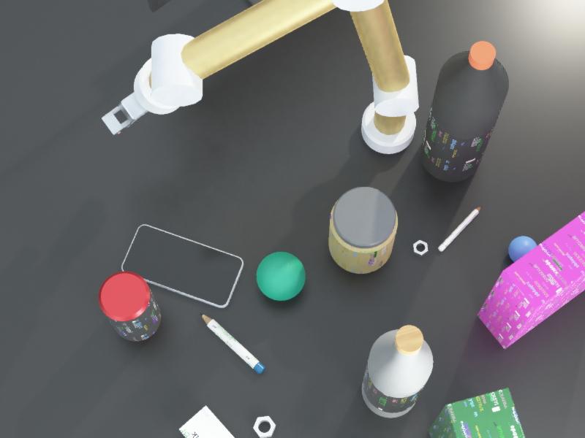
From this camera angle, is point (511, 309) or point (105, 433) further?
point (105, 433)

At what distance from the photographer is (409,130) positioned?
1585 millimetres

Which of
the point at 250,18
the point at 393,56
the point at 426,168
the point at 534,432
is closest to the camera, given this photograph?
the point at 250,18

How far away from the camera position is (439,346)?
1.517m

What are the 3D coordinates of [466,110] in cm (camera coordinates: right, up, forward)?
(21.5, 13.4, 137.4)

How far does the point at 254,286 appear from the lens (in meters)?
1.548

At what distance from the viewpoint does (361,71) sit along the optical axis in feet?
5.431

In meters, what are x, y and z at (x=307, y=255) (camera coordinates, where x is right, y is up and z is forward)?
(0.021, -0.052, 1.561)

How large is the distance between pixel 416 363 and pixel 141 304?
0.366 meters

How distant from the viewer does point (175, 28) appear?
5.520 feet

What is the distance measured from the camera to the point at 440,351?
151.4 cm

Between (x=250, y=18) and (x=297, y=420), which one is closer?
(x=250, y=18)

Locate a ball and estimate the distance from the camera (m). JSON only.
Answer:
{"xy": [281, 276], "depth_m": 1.484}

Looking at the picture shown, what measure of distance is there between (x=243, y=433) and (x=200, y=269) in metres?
0.234

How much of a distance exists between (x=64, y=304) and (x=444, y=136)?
0.568 m

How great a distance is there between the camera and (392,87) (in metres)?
1.437

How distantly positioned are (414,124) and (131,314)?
48.9cm

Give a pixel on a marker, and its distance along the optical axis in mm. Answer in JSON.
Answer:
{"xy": [234, 344], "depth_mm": 1508}

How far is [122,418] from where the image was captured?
1.489 meters
